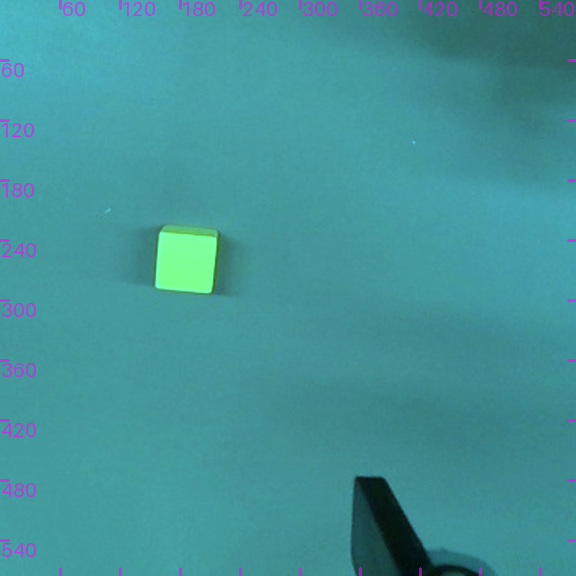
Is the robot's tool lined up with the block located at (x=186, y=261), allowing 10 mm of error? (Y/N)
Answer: N
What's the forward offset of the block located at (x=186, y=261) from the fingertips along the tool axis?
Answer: 383 mm
